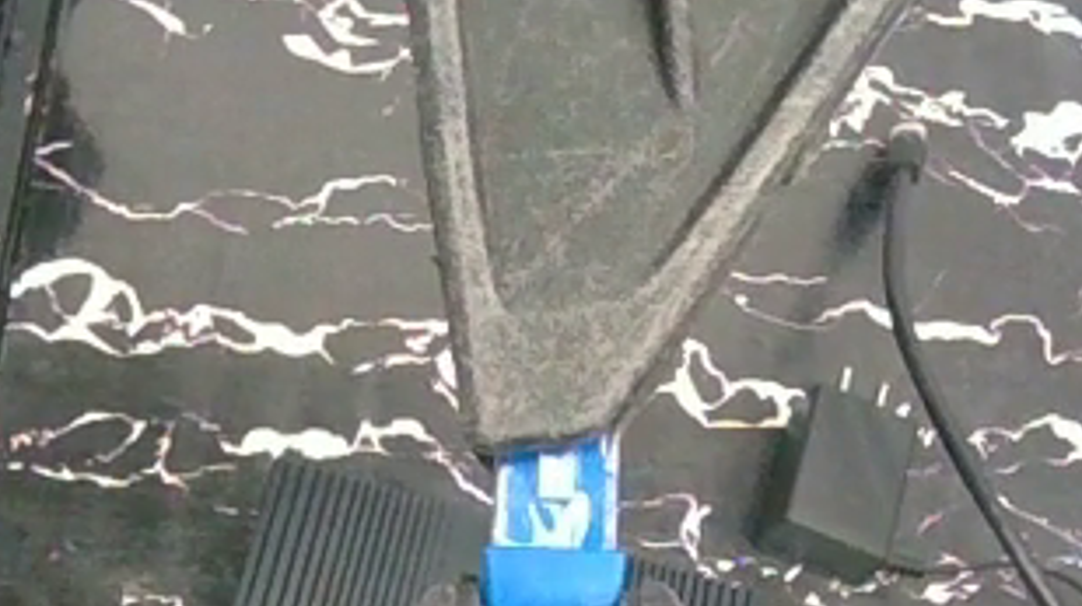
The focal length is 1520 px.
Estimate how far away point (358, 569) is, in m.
0.43
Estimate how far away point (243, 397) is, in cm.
43.8
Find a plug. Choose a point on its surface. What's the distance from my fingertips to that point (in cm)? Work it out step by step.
Where the fingertips would meet: at (486, 599), depth: about 14.9 cm
Plug: at (845, 446), depth: about 46.3 cm
Forward = object depth - fingertip depth = 46.3 - 14.9 = 31.4 cm
Right of the fingertips: about 9.3 cm
Down from the fingertips: about -0.9 cm
Straight-line distance = sqrt(forward^2 + right^2 + down^2) = sqrt(31.4^2 + 9.3^2 + (-0.9)^2) = 32.8 cm
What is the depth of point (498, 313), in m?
0.14
